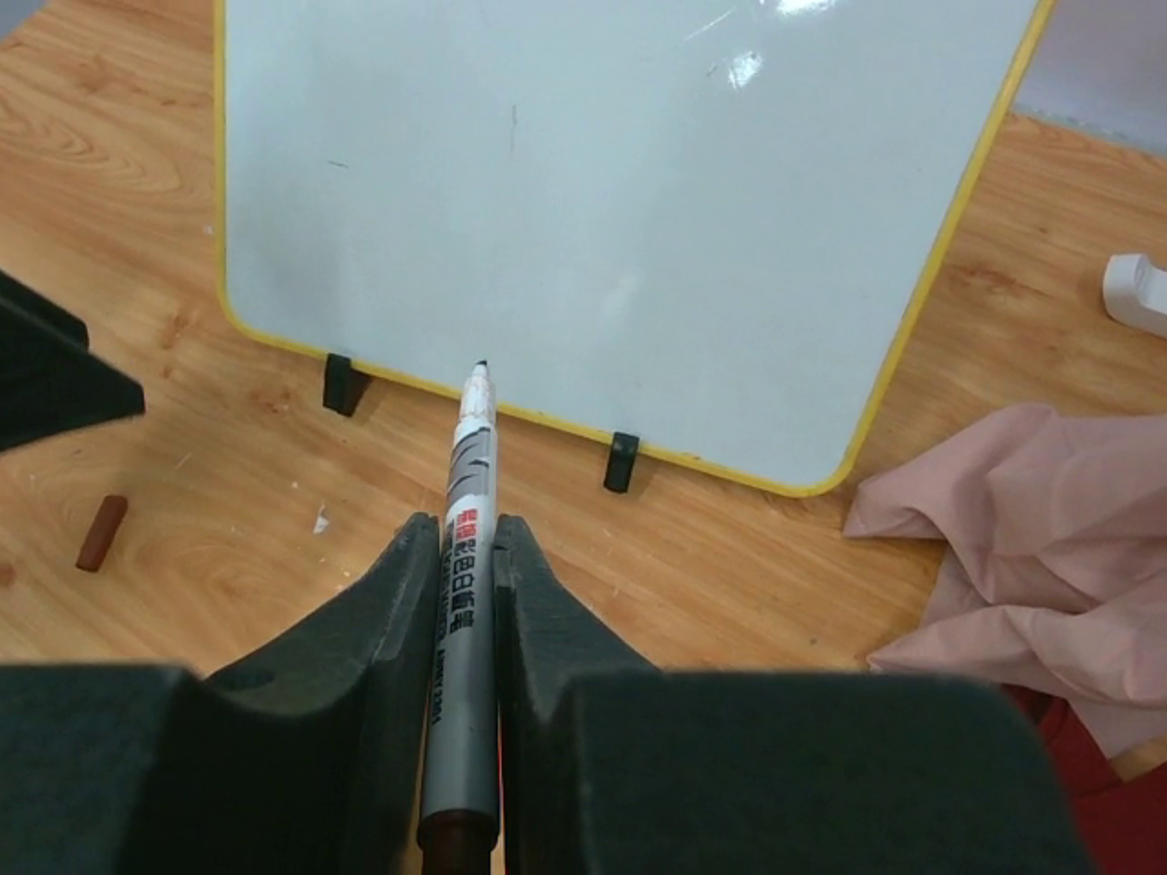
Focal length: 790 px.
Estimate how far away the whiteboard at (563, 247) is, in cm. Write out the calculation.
Real size: about 35.1 cm
Edges: (221, 247), (941, 247)
Size in pixels = 941 - 221 = 720 px
Distance = focal length * real size / size in pixels = 790 * 35.1 / 720 = 38.5 cm
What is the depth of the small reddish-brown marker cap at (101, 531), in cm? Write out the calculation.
Real size: about 4.1 cm
Edges: (84, 569), (118, 496)
Size in pixels = sqrt((118 - 84)^2 + (569 - 496)^2) = 81 px
Distance = focal length * real size / size in pixels = 790 * 4.1 / 81 = 40.0 cm
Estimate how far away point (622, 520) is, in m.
0.412
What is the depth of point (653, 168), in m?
0.341
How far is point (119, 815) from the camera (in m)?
0.032
